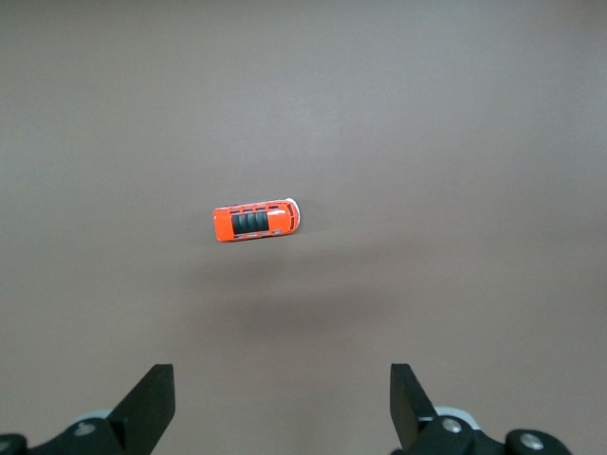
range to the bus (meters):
0.51
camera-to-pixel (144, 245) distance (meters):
0.57
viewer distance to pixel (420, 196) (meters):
0.56
